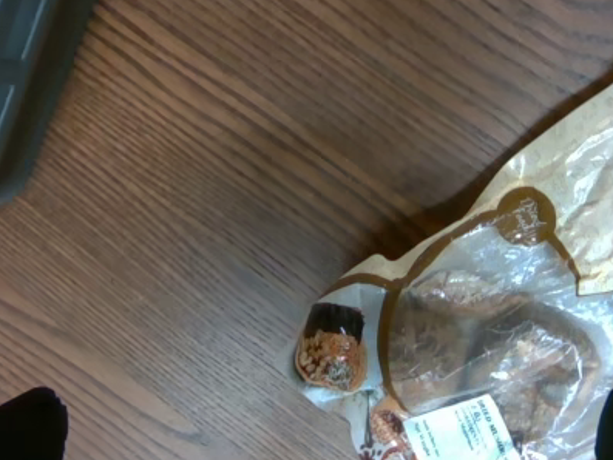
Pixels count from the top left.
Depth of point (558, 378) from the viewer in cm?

About 19.3cm.

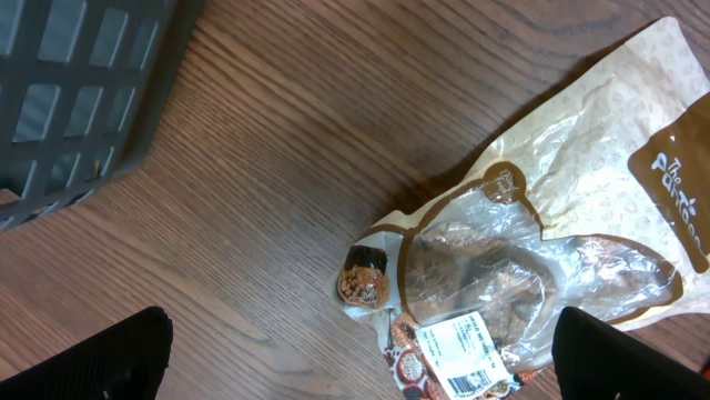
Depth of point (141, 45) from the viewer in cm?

About 18.4cm.

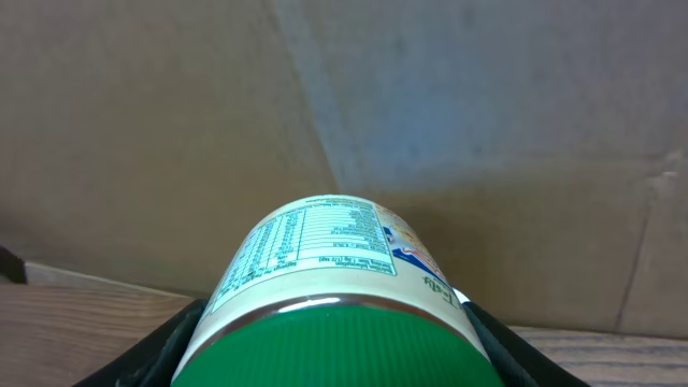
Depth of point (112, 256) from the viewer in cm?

About 36.1cm.

